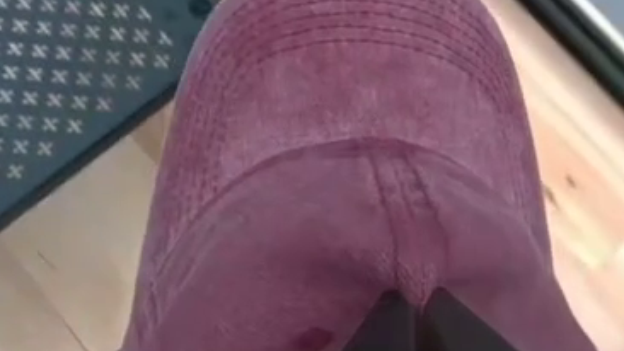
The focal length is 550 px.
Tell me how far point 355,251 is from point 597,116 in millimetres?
335

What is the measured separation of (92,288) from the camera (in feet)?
1.251

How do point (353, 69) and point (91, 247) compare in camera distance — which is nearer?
point (353, 69)

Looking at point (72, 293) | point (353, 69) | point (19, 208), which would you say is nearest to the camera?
point (353, 69)

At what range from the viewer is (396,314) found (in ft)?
0.292

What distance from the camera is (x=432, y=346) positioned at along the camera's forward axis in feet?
0.268

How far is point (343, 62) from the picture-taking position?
0.561ft

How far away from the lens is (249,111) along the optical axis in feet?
0.562

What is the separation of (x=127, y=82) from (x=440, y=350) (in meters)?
0.221

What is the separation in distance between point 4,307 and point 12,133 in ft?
0.583

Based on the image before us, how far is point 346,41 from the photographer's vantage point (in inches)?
6.89

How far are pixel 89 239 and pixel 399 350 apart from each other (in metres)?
0.358

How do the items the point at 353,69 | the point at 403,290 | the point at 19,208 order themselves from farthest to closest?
the point at 19,208 > the point at 353,69 > the point at 403,290

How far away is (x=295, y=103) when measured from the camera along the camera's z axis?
16.7 cm

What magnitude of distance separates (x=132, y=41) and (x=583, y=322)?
324 millimetres

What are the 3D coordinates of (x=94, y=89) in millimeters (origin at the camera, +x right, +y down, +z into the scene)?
(-97, -38, 263)

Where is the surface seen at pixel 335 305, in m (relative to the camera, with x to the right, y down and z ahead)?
(0.005, 0.029, 0.120)

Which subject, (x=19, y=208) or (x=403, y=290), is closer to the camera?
(x=403, y=290)

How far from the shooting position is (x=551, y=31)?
399mm

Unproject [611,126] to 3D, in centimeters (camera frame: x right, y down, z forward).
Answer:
(21.6, -3.5, 38.3)

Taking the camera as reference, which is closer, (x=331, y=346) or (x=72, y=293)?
(x=331, y=346)

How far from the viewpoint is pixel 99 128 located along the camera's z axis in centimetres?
25.8

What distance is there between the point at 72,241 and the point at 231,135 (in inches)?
10.61
